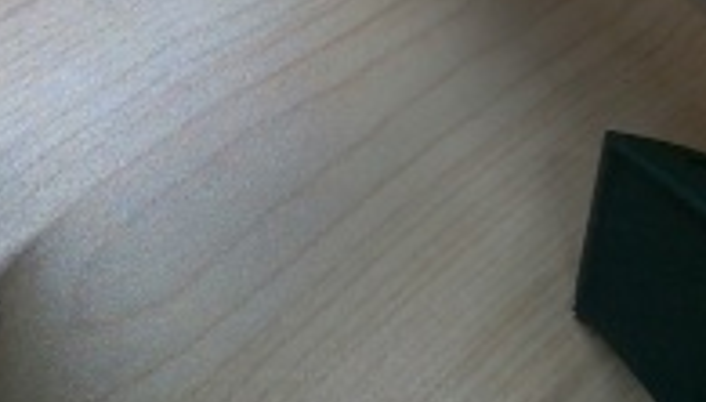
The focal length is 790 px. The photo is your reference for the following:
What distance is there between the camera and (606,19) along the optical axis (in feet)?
0.422

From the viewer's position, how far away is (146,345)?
96mm

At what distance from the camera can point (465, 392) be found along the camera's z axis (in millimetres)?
101

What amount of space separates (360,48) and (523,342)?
48 millimetres

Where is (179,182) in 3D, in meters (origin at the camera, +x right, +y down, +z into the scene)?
(-0.024, -0.002, 0.106)

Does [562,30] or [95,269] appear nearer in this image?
[95,269]

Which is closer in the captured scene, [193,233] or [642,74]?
[193,233]

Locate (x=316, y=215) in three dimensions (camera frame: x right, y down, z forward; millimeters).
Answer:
(-5, 2, 107)

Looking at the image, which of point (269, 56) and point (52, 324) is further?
point (269, 56)

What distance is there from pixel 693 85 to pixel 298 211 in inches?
2.50

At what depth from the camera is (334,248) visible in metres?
0.106

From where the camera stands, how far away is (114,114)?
109 mm

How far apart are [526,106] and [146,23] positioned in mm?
58

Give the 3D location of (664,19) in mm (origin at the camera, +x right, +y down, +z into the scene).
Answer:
(48, -28, 131)

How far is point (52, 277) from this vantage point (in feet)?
0.321

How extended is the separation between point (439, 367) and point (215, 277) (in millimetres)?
30

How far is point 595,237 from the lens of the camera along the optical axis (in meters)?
0.093

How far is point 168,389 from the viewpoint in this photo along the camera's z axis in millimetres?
95

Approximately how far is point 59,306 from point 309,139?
0.135 feet

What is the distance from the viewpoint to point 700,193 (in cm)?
7.9

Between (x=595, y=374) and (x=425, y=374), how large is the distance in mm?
21
